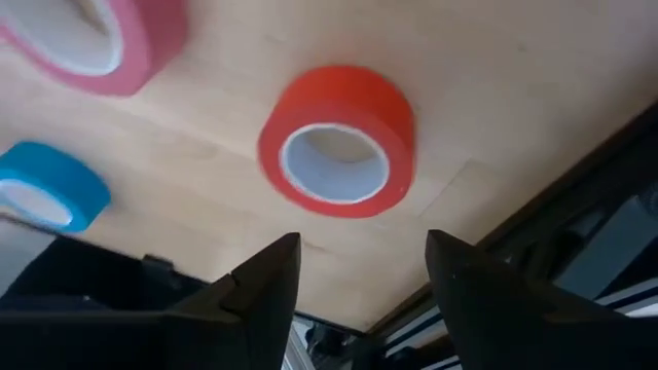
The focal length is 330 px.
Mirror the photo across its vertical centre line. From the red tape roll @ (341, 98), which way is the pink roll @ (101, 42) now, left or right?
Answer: right
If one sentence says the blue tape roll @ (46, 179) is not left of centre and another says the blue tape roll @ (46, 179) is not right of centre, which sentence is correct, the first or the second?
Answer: the second
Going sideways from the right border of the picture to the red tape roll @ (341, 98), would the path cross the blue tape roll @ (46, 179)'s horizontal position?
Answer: no
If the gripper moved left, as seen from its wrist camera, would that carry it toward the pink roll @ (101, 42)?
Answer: yes
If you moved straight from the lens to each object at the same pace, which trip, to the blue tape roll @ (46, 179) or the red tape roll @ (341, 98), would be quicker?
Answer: the red tape roll
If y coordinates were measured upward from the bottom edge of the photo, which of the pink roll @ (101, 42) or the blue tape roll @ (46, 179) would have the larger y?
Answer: the pink roll
